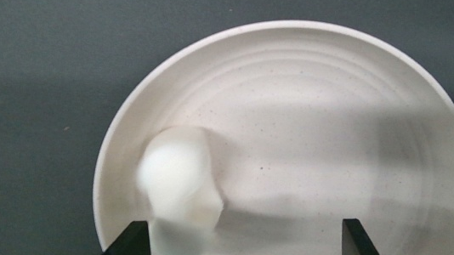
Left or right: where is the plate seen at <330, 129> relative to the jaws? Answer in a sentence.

In the photo, the plate seen at <330, 129> is found to the right of the gripper.

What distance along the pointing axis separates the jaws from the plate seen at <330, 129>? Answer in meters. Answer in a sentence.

Along where the gripper points, the separation between its tips and the plate seen at <330, 129> is 0.026 meters.

